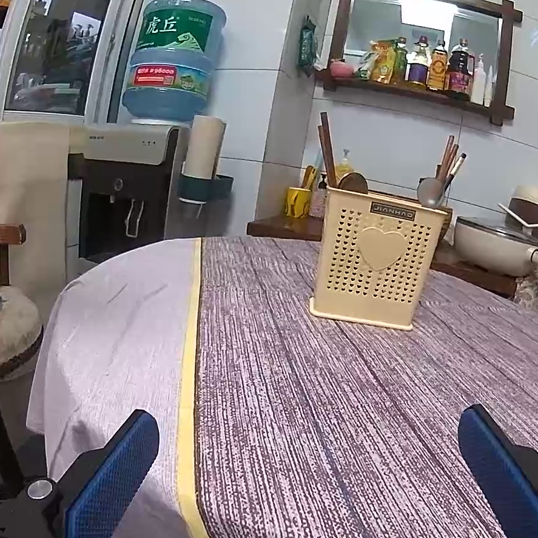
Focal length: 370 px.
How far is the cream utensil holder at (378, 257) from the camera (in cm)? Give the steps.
Real size ≈ 13.1 cm
Edges: (320, 250), (428, 268)
Size in pixels = √((428 - 320)² + (268 - 250)²) = 109 px
Depth = focal length × real size / size in pixels = 370 × 13.1 / 109 = 44.5 cm
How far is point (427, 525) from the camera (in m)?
0.177
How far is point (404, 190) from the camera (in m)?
1.347
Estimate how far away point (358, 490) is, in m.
0.199
